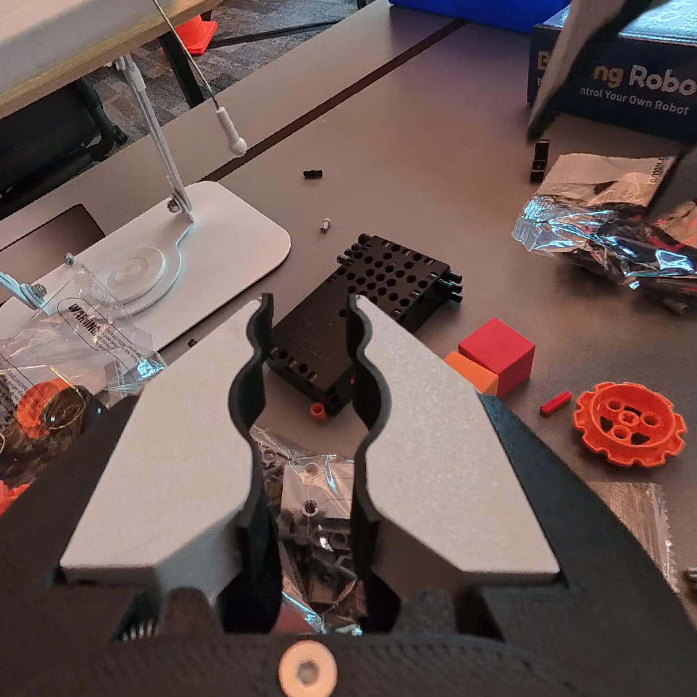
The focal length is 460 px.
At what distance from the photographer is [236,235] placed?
36.4cm

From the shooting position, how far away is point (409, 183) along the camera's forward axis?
36.3cm

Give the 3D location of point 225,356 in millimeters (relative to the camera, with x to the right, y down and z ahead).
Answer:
(-28, 2, 103)

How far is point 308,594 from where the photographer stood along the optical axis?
187 mm

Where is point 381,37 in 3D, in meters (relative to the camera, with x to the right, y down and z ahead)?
(0.033, -0.357, 0.539)

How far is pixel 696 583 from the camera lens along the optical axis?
17.7cm

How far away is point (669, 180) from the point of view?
6.65 inches

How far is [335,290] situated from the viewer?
0.897 feet

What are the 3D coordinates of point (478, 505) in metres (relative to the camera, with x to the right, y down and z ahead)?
(0.019, 0.024, 0.073)

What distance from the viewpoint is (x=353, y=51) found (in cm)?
53.7

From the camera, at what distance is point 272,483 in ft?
0.673

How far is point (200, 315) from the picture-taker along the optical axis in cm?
31.5
